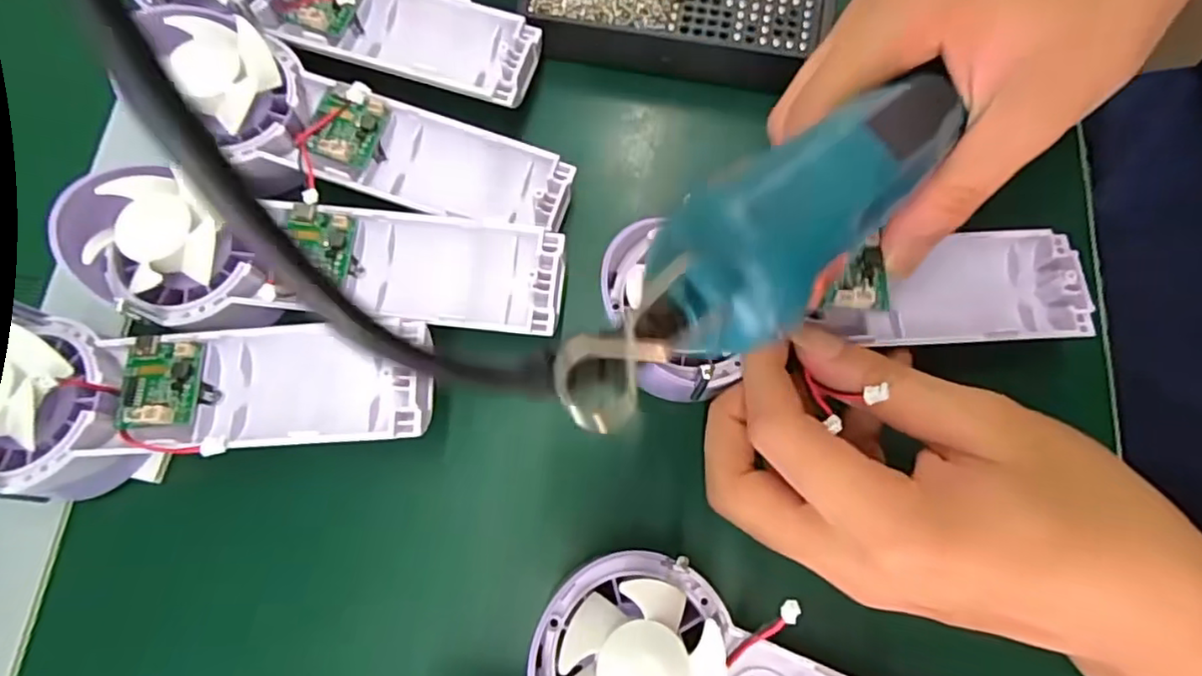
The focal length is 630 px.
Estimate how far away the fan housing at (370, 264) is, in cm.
23.8
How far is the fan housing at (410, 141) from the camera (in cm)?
25.7
